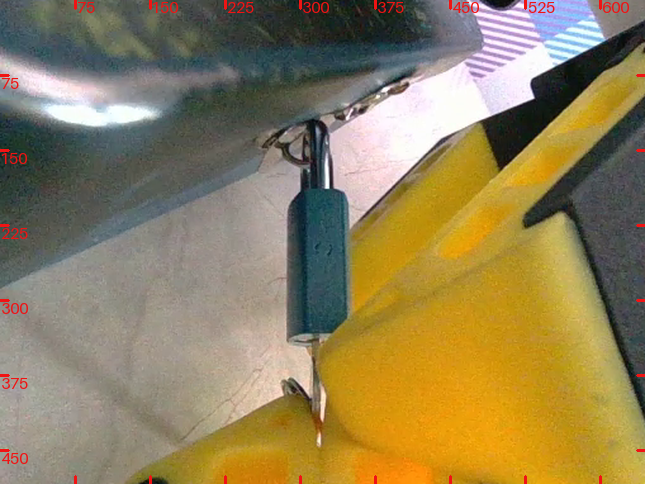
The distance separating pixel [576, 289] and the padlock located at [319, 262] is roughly 0.045 meters.
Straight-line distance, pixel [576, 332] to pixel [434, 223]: 0.067 meters.
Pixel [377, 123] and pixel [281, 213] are 0.121 meters apart.
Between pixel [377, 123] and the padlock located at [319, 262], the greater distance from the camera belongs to pixel [377, 123].
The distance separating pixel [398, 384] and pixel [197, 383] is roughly 0.065 meters.
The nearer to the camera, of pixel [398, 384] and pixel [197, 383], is pixel [398, 384].
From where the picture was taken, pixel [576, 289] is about 0.048 meters away.
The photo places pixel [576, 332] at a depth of 0.048 meters.
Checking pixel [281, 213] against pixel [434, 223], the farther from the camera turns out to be pixel [281, 213].
